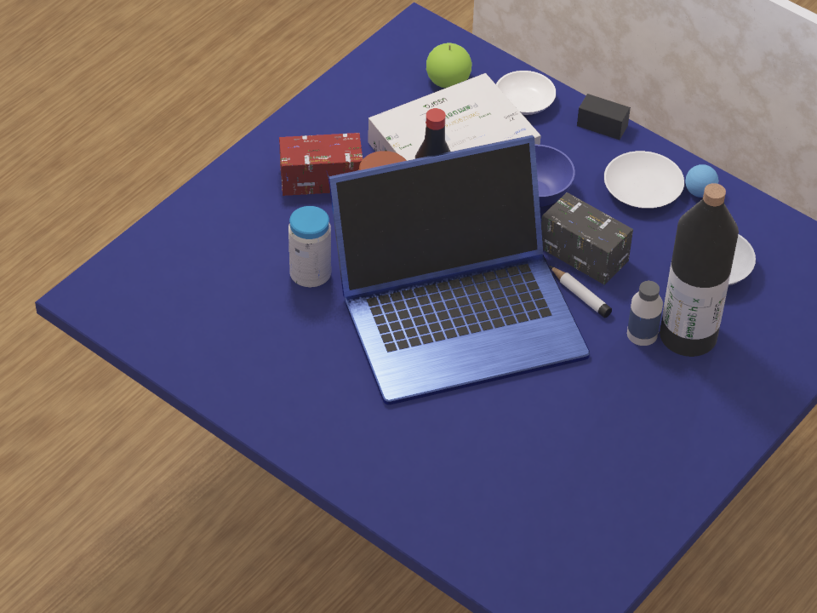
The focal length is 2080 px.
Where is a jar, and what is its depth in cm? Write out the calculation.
Location: (310, 246)
Edge pixels: (309, 206), (309, 286)
Size in the image = 286 - 206 = 80 px
Real size ≈ 13.0 cm
Distance = focal length · real size / size in the image = 2080 · 13.0 / 80 = 338.0 cm
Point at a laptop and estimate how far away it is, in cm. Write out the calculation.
Location: (450, 271)
Edge pixels: (428, 157), (480, 383)
Size in the image = √((480 - 428)² + (383 - 157)²) = 232 px
Real size ≈ 35.2 cm
Distance = focal length · real size / size in the image = 2080 · 35.2 / 232 = 315.6 cm
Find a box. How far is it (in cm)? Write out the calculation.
Location: (603, 117)
Edge pixels: (578, 108), (627, 124)
Size in the image = √((627 - 578)² + (124 - 108)²) = 52 px
Real size ≈ 8.5 cm
Distance = focal length · real size / size in the image = 2080 · 8.5 / 52 = 340.0 cm
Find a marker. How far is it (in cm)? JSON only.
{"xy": [583, 293], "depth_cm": 320.3}
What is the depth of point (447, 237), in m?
3.20
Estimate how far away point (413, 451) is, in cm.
301.5
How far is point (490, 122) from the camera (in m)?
3.39
